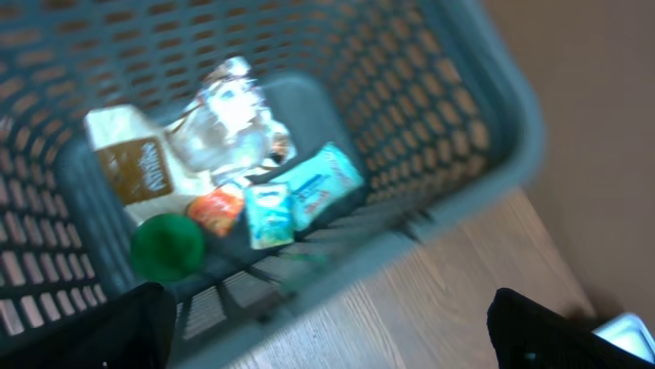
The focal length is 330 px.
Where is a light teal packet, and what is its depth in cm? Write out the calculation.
Location: (323, 178)
Opposite edges: (302, 163), (329, 204)
Span in pixels = sqrt((329 - 302)**2 + (204 - 163)**2) = 49 px
True span ~ 6.5 cm
Distance = focal length * true span / span in pixels = 330 * 6.5 / 49 = 43.8 cm
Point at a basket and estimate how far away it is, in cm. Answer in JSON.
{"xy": [392, 81], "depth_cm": 37.8}
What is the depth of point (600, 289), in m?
0.591
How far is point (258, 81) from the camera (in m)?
0.463
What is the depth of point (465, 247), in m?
0.559
